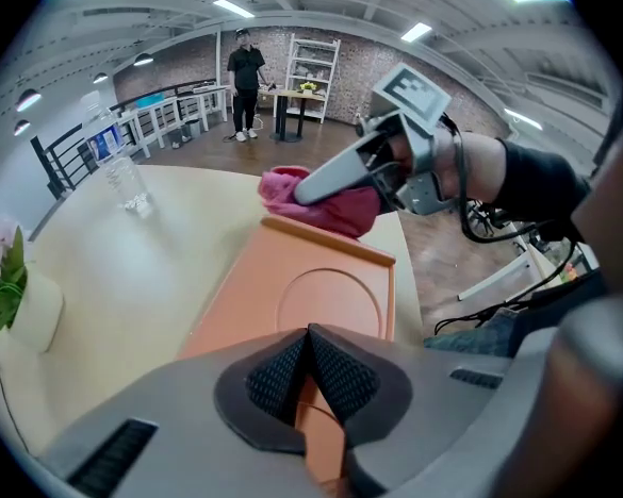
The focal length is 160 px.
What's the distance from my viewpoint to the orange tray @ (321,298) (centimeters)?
About 11.8 cm from the camera.
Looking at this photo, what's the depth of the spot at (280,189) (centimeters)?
Estimated at 16.4 cm.
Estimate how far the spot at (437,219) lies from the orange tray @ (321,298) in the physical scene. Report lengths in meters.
Approximately 2.415 m.
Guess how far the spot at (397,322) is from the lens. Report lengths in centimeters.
The depth is 18.9 cm.
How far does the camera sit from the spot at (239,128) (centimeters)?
I'd estimate 200.8 cm.
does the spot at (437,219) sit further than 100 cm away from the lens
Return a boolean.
True
